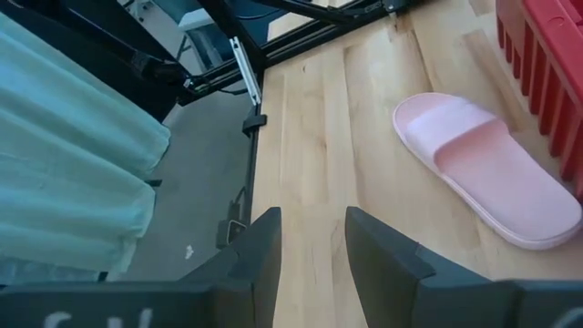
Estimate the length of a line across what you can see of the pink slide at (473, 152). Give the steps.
True size ≈ 24.6 cm
Endpoints: (414, 95), (566, 240)
Apparent size = √((566 − 414)² + (240 − 95)²) = 210 px
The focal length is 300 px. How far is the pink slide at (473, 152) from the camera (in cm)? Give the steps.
Distance from the camera = focal length × true size / apparent size = 300 × 24.6 / 210 = 35.1 cm
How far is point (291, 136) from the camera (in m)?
0.574
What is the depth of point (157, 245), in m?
1.932
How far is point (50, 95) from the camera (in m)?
1.777
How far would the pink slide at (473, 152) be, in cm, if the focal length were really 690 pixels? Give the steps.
Distance from the camera = focal length × true size / apparent size = 690 × 24.6 / 210 = 80.8 cm
